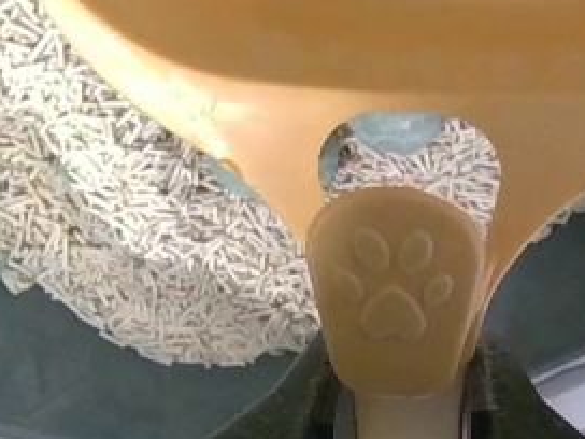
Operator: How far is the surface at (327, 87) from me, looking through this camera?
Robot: Around 10.3 centimeters.
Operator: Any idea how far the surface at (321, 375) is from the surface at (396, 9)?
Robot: Around 5.0 centimeters.
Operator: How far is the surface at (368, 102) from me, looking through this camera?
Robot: Around 10.3 centimeters.
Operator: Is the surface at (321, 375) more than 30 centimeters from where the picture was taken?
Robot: No.
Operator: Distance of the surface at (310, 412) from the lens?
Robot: Around 10.0 centimeters.
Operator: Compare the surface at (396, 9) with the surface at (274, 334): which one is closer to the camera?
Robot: The surface at (396, 9).
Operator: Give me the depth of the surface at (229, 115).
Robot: Around 10.6 centimeters.
